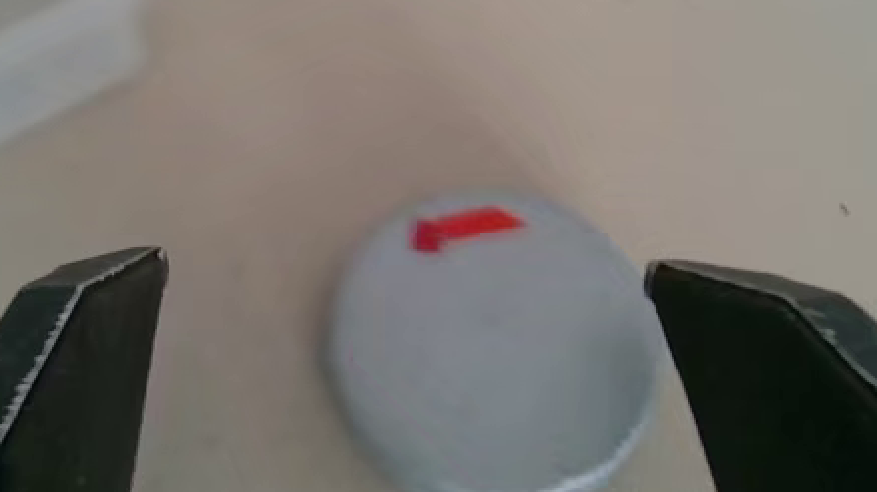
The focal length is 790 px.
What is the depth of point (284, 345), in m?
0.126
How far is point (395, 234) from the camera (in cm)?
13.7
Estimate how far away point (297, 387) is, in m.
0.122
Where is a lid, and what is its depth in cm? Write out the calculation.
Location: (495, 351)
Opposite edges: (373, 232), (612, 471)
Size in pixels = √((612 − 373)² + (471 − 232)²) = 338 px
Real size ≈ 5.3 cm
Distance = focal length × real size / size in pixels = 790 × 5.3 / 338 = 12.4 cm
